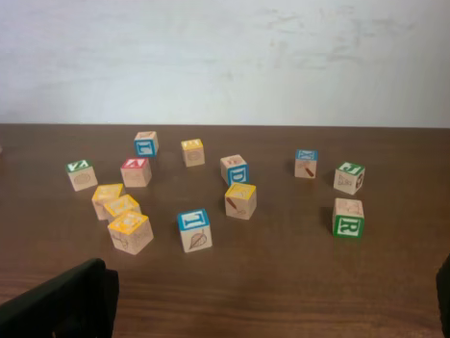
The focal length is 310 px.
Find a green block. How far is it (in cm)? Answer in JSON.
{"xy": [348, 226], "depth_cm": 34.0}
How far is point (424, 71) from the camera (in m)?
0.569
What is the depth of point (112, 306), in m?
0.092
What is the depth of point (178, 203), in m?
0.406
